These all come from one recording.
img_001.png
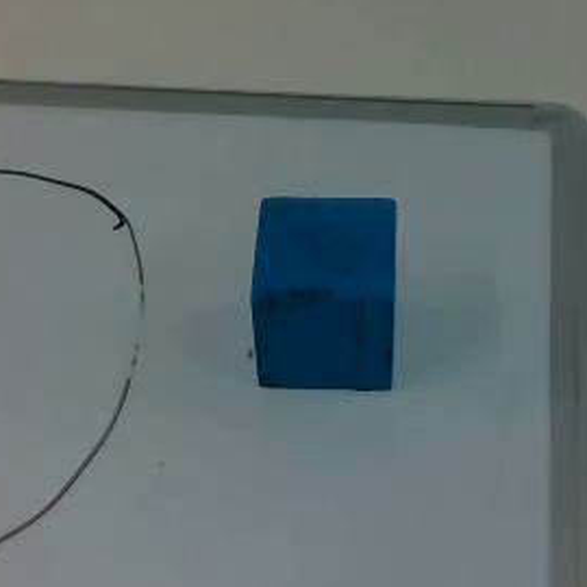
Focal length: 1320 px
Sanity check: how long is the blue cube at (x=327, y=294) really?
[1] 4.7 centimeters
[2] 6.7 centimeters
[2] 6.7 centimeters
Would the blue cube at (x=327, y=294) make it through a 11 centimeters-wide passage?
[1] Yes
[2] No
[1] Yes
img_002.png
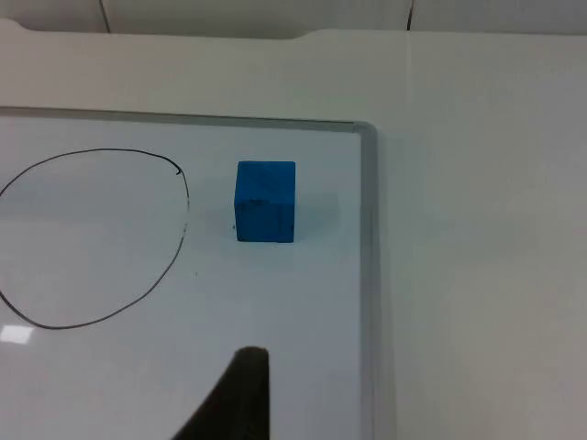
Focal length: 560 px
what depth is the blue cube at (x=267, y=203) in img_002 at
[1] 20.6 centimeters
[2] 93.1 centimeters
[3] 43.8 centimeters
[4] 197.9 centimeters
[3] 43.8 centimeters
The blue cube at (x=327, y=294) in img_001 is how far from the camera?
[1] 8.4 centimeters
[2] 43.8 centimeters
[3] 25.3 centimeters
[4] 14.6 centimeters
[2] 43.8 centimeters
